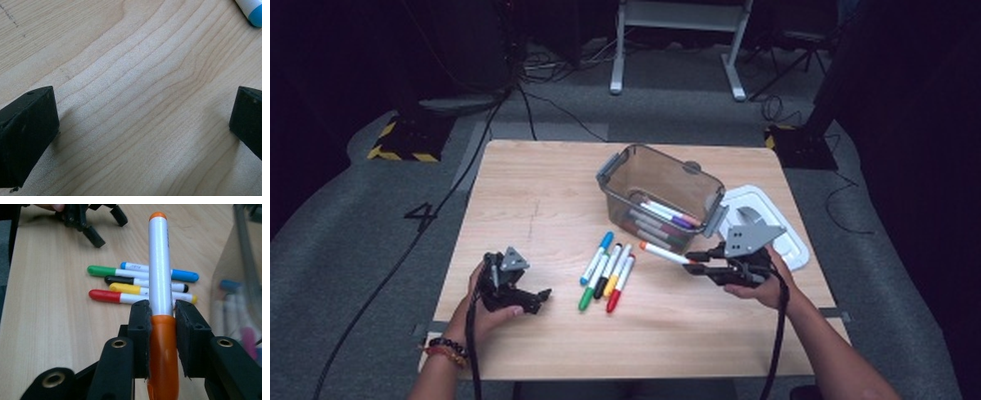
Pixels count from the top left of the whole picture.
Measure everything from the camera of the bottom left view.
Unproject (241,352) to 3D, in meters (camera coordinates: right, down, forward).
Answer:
(0.040, 0.018, 0.061)

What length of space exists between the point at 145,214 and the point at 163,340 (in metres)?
0.43

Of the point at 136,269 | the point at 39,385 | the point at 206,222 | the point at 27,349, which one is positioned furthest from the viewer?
the point at 206,222

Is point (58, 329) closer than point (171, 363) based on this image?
No

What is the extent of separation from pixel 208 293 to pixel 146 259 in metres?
0.13

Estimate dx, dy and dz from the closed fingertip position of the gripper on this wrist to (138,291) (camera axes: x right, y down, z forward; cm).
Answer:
(-0.8, -2.2, 15.8)

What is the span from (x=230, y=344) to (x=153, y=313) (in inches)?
2.03

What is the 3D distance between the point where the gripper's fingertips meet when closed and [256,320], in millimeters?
66

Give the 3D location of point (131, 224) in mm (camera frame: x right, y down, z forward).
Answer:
(2, -181, 413)

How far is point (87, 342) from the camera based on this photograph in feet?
0.76

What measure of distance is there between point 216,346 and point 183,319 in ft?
0.08

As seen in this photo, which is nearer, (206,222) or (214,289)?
(214,289)

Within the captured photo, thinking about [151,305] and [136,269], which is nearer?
[151,305]

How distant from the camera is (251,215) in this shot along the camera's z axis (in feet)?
0.79

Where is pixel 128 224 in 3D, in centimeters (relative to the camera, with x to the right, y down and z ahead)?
(-0.4, -17.8, 41.1)

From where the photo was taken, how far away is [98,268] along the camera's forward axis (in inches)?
11.57

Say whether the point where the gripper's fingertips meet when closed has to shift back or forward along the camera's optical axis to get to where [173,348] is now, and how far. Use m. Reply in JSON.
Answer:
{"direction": "back", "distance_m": 0.018}

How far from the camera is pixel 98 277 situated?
11.99 inches

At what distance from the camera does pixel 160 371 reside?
0.292 feet

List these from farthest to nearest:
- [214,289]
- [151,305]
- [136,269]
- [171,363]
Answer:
[136,269] → [214,289] → [151,305] → [171,363]

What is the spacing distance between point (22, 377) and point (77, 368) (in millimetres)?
58

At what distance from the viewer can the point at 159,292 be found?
0.12 m

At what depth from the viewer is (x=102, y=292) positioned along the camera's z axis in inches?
10.36

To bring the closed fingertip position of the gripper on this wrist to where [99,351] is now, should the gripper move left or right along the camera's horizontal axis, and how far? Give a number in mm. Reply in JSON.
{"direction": "left", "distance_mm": 58}

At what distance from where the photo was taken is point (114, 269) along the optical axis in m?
0.29

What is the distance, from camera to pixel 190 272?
295mm

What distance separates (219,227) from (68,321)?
1.345 feet
